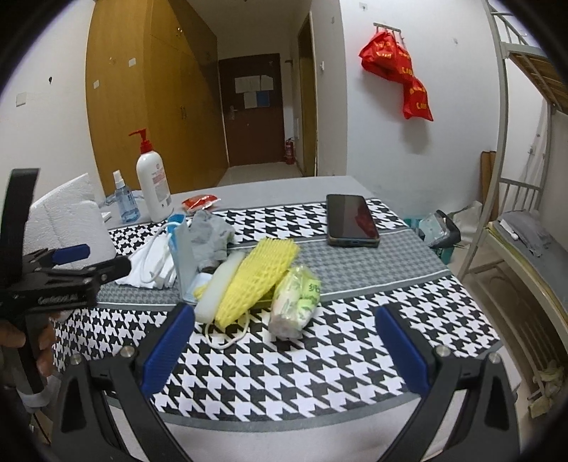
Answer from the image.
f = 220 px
What's farther from the viewpoint: the phone seen at (351, 220) or the point at (395, 148)?
1: the phone seen at (351, 220)
2: the point at (395, 148)
2
Is the point at (439, 242) nearer than 62 centimeters to the camera or not?
1: Yes
2: No
2
How far is the pump bottle seen at (153, 185) from me, looking through this camera?
1: 73.3 centimeters
2: 36.7 centimeters
2
